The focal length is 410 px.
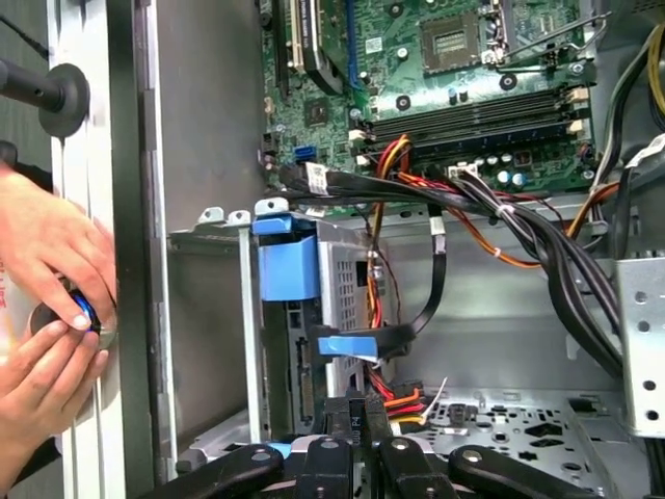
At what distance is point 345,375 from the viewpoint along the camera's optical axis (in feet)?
0.69

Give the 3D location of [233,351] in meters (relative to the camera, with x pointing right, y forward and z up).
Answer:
(-0.068, 0.288, -0.069)

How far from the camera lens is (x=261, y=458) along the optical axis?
103 millimetres

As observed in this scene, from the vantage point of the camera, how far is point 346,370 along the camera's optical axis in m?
0.21

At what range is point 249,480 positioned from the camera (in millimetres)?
96

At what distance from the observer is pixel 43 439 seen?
433 millimetres

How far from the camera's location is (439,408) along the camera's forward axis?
0.29 metres

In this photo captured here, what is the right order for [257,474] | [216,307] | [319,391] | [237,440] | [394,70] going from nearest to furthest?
1. [257,474]
2. [319,391]
3. [237,440]
4. [216,307]
5. [394,70]

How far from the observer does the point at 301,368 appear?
0.19 meters

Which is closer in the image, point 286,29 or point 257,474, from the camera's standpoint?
point 257,474

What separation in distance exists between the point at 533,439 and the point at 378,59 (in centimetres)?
28.5

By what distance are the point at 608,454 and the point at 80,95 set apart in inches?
22.08

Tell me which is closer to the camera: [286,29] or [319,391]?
[319,391]

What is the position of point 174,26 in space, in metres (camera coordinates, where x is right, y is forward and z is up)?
(-0.094, 0.245, 0.136)

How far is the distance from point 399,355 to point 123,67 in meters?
0.25

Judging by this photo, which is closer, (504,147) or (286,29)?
(504,147)

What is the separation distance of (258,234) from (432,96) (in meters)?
0.19

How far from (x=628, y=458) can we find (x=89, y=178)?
517mm

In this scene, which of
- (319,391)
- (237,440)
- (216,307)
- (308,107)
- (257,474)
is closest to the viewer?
(257,474)

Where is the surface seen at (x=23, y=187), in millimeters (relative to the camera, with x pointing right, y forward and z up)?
(-324, 430, 70)

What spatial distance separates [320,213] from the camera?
0.905 feet

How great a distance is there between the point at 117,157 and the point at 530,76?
0.880 ft

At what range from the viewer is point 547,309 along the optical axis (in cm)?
29.3
